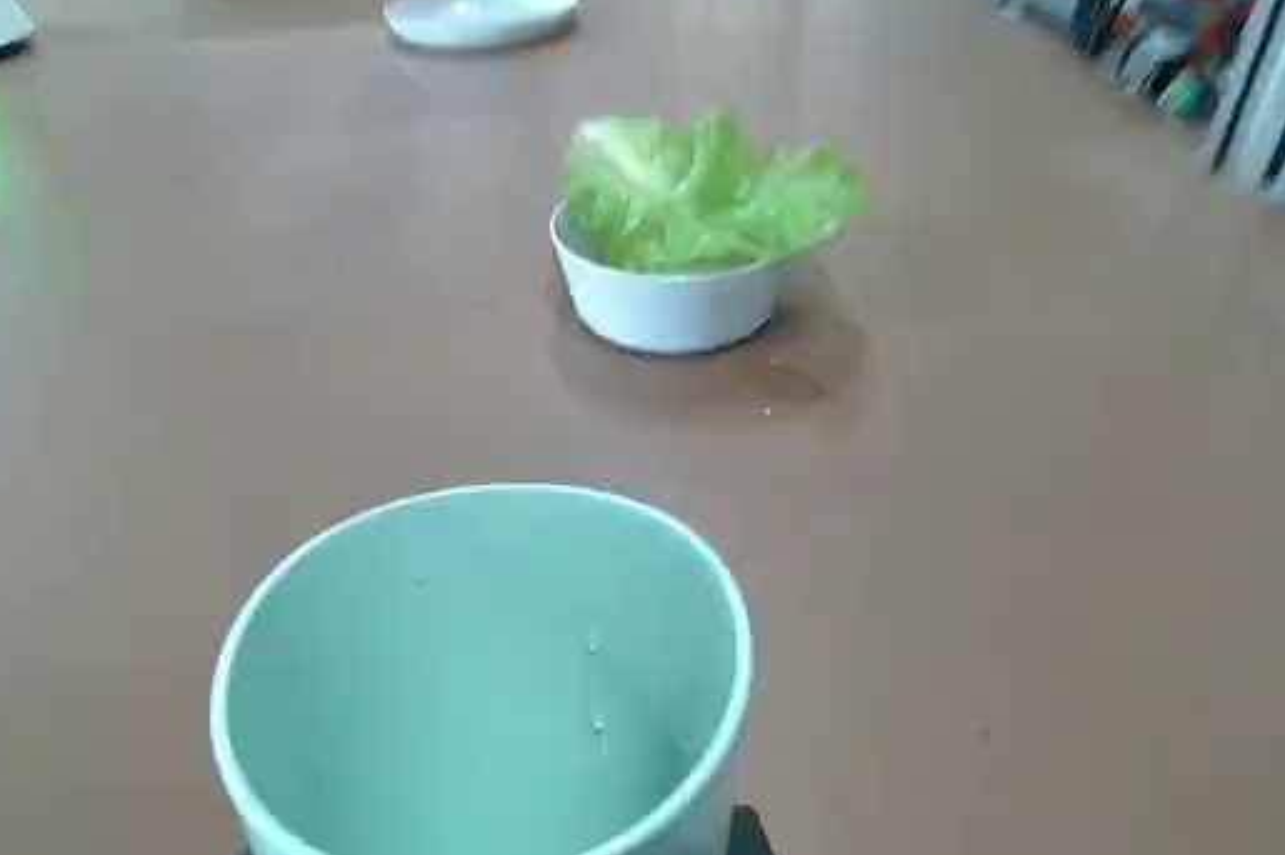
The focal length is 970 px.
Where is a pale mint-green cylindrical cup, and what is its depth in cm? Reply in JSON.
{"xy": [478, 713], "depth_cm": 15.5}
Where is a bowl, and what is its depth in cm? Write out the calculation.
Location: (711, 308)
Edge pixels: (564, 268), (767, 321)
Span in the image = sqrt((767 - 564)^2 + (321 - 268)^2) = 210 px
True span ≈ 9.7 cm
Depth = focal length * true span / span in the image = 970 * 9.7 / 210 = 44.8 cm
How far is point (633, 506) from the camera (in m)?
0.131
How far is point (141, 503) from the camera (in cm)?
39.0
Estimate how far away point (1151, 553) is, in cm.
33.8
